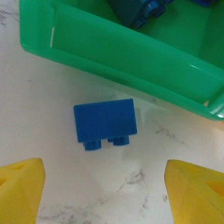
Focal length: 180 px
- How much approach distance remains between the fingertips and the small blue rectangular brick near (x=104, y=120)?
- approx. 1.3 centimeters
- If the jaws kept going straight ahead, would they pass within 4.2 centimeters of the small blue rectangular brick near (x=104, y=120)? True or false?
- true
